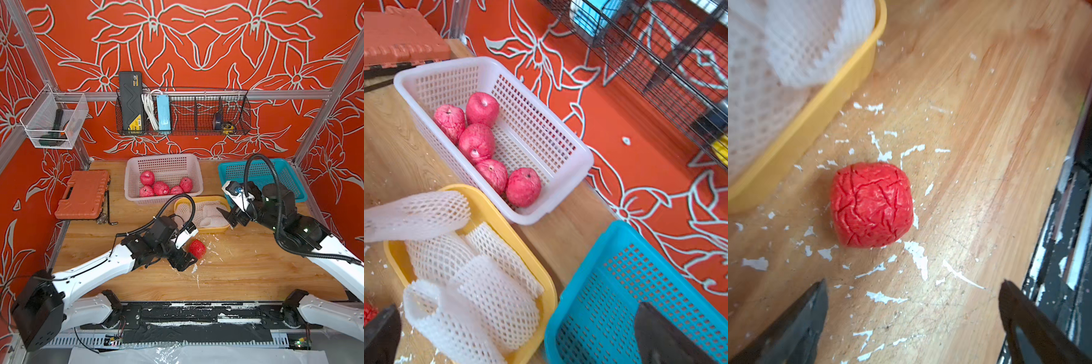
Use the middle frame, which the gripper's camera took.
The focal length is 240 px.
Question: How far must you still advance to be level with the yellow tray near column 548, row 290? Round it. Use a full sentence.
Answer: The axial distance from the jaws to the yellow tray near column 548, row 290 is 0.19 m.

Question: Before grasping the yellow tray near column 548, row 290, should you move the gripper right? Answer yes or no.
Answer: Yes.

